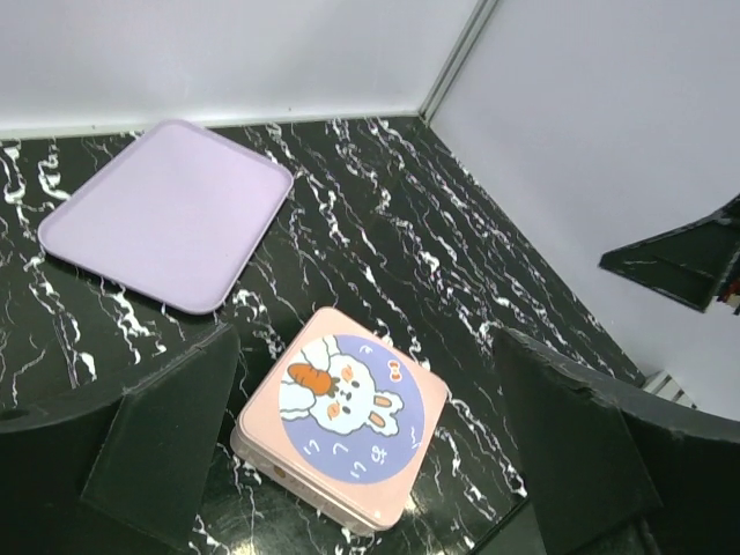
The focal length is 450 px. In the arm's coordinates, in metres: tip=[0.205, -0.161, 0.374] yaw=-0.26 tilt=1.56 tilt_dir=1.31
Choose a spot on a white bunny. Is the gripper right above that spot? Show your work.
White bunny: at (327, 386)
Going straight down, the gripper lands at: (222, 536)
Error right in the image ≈ 0.073 m
Error up in the image ≈ 0.135 m
Image right, in the arm's axes = (cos(yaw), sin(yaw)) = (cos(-0.26), sin(-0.26)) = (0.966, -0.257)
Image up, in the arm's axes = (-sin(yaw), cos(yaw)) = (0.257, 0.966)
Move = error right × image right + error up × image up = 0.073 × (0.966, -0.257) + 0.135 × (0.257, 0.966) = (0.105, 0.112) m
Goal = tip + move = (0.205, -0.161) + (0.105, 0.112) = (0.310, -0.049) m
Length of the move = √(0.105² + 0.112²) = 0.154 m
Lined up (within 0.02 m)? 0.154 ≥ 0.02, so no
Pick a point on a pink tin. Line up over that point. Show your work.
Pink tin: at (338, 424)
Going straight down, the gripper lands at: (222, 536)
Error right in the image ≈ 0.086 m
Error up in the image ≈ 0.096 m
Image right, in the arm's axes = (cos(yaw), sin(yaw)) = (cos(-0.26), sin(-0.26)) = (0.966, -0.257)
Image up, in the arm's axes = (-sin(yaw), cos(yaw)) = (0.257, 0.966)
Move = error right × image right + error up × image up = 0.086 × (0.966, -0.257) + 0.096 × (0.257, 0.966) = (0.108, 0.071) m
Goal = tip + move = (0.205, -0.161) + (0.108, 0.071) = (0.313, -0.090) m
Length of the move = √(0.108² + 0.071²) = 0.129 m
Lined up to begin with (within 0.02 m)? 0.129 ≥ 0.02, so no
